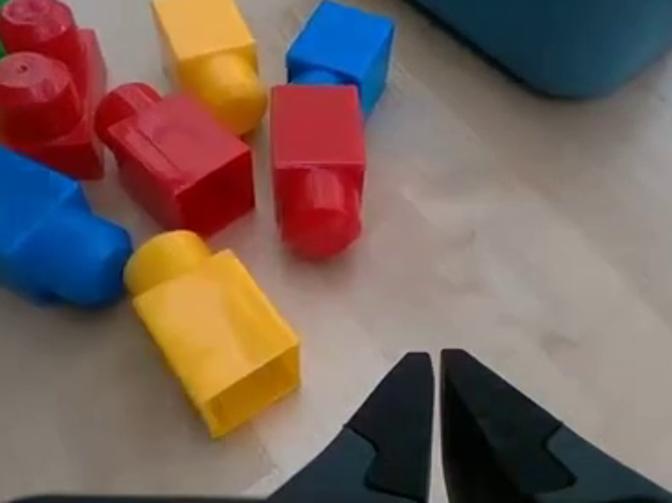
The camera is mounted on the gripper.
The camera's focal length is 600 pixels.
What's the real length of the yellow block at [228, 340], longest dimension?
roughly 5.9 centimeters
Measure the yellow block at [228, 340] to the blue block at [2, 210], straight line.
roughly 8.0 centimeters
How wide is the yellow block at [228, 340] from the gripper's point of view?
roughly 3.1 centimeters
